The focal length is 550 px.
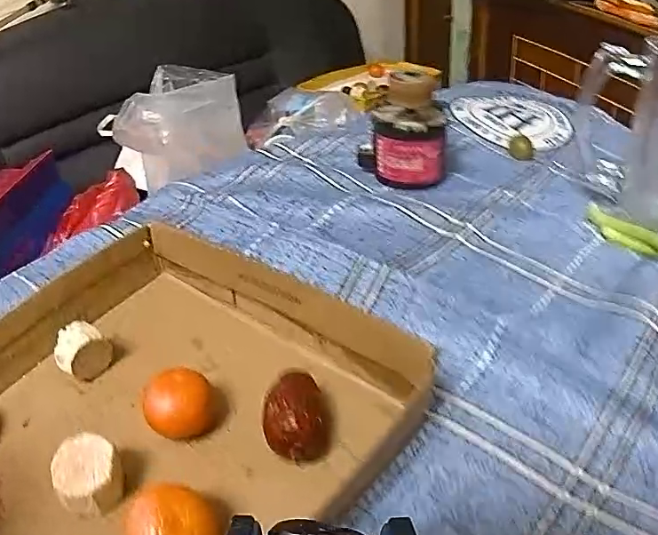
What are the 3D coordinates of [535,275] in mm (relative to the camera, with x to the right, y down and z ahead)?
(129, 1, 328)

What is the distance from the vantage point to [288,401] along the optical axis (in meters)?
0.225

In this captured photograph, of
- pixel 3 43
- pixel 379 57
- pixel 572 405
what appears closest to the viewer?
pixel 572 405

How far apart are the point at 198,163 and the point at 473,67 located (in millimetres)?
801

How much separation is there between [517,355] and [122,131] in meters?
0.693

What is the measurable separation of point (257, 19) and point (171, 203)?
3.028ft

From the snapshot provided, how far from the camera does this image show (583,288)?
318mm

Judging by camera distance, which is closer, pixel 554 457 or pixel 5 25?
pixel 554 457

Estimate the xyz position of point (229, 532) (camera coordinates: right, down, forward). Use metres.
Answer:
(-0.021, 0.055, 0.103)

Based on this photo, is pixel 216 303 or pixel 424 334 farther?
pixel 216 303

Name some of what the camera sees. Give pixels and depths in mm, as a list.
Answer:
- dark jar [408, 147]: 400 mm

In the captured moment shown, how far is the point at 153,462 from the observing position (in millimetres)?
224

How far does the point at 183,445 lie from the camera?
232 mm

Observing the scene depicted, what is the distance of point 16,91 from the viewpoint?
0.923 meters

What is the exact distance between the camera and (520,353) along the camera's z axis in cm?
26.1

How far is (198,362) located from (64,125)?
916mm

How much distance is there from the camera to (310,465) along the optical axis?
22.3cm

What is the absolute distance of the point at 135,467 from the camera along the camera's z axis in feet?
0.730
